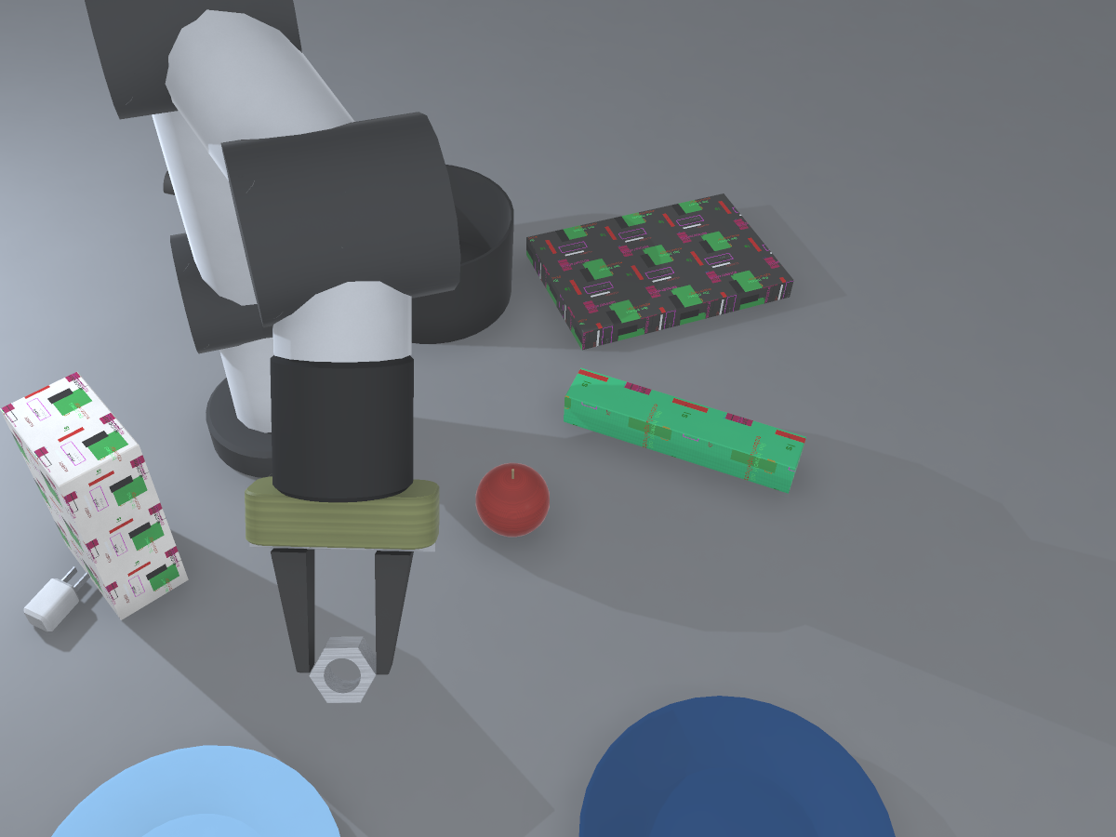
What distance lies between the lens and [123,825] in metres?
0.766

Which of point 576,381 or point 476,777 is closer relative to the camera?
point 476,777

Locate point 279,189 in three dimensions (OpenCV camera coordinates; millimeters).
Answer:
(-132, -109, 532)

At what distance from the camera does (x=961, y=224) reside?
126.6 cm

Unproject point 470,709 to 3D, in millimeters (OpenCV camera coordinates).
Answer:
(-66, 218, 843)

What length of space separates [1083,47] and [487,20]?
81.9 centimetres

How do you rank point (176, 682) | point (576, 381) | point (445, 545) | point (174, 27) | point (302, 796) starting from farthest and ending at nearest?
point (576, 381)
point (445, 545)
point (176, 682)
point (302, 796)
point (174, 27)

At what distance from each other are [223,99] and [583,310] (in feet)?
1.896

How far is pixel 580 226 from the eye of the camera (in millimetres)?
1200

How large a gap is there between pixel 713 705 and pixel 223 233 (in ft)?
1.583

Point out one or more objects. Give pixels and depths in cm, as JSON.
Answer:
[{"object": "nut", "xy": [338, 686], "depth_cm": 62.8}, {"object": "box", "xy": [684, 430], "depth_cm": 99.3}]

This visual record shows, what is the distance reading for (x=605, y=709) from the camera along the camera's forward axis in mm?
847

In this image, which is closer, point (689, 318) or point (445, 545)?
point (445, 545)

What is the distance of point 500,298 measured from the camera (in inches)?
44.07

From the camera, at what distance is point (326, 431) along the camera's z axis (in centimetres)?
56.6

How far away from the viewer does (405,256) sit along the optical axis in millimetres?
556

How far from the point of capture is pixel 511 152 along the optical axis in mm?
1332

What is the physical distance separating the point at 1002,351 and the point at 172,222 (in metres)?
0.881
